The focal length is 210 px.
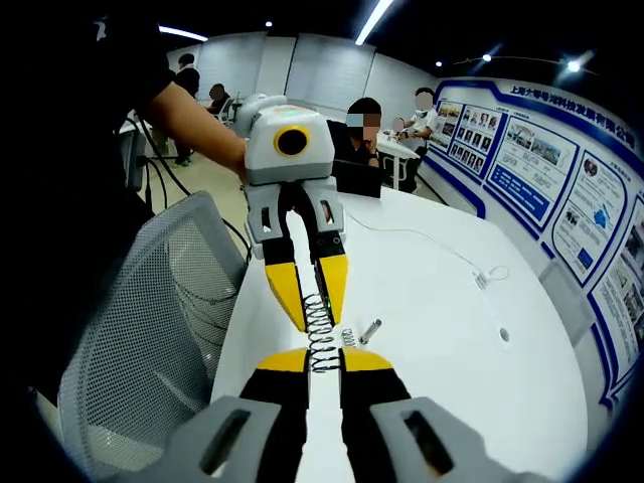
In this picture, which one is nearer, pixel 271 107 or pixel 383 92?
pixel 271 107

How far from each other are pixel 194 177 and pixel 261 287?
2.628 m

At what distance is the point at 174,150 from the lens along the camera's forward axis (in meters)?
2.466

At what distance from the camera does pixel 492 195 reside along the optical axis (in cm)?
205.2

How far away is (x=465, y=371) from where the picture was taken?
275mm

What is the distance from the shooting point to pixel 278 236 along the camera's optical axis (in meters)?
0.157

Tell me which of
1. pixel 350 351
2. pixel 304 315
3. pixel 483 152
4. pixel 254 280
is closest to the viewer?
pixel 350 351

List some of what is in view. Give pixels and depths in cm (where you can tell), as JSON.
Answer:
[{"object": "grey mesh chair", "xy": [152, 333]}, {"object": "short metal pin", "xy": [371, 330], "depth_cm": 27.9}]

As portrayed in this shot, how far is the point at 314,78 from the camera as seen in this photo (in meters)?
3.300

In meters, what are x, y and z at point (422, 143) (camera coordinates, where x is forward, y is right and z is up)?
(2.254, 1.224, 1.347)

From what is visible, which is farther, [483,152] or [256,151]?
[483,152]

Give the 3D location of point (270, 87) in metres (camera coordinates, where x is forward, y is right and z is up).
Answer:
(3.333, -1.153, 3.364)

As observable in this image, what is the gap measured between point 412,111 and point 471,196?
8.383 feet

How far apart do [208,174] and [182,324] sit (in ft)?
8.853

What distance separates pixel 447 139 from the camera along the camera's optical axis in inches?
119.32

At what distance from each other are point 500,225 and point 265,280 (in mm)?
2749

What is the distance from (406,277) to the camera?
1.455 ft

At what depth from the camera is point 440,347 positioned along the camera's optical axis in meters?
0.314
